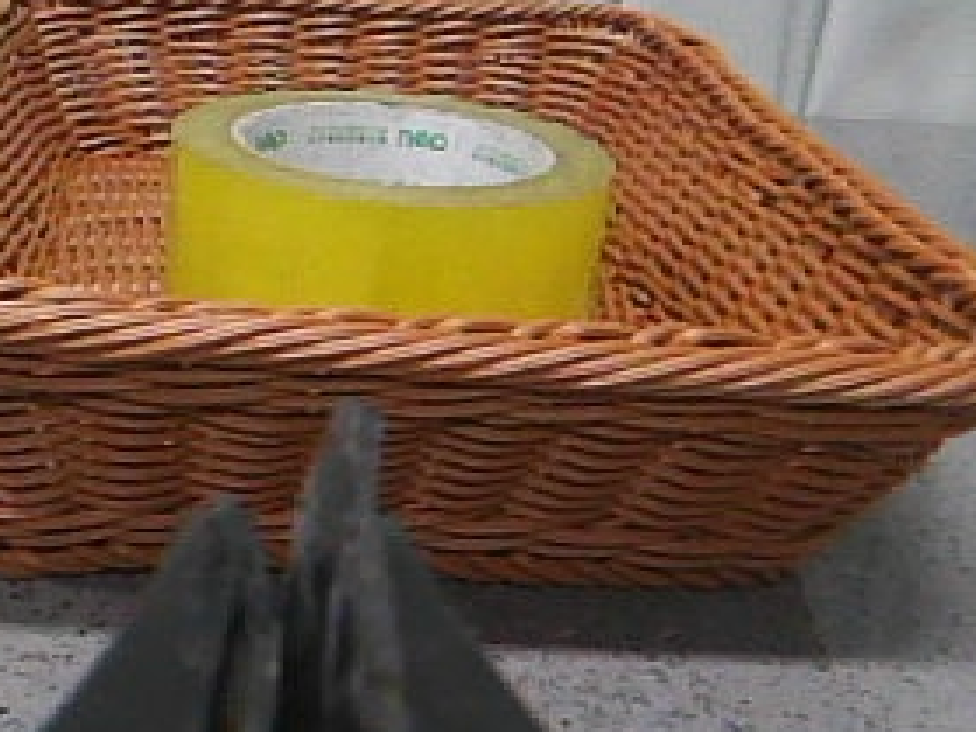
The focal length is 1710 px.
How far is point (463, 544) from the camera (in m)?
0.336
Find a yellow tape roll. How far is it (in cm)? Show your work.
Pixel: (355, 201)
Opposite edges: (176, 187), (602, 216)
Size in the image = √((602 − 176)² + (216 − 187)²) = 427 px
Physical size ≈ 10.1 cm
Distance from the camera = focal length × physical size / size in the image = 1710 × 10.1 / 427 = 40.4 cm
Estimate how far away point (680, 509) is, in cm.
32.8
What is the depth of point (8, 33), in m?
0.561
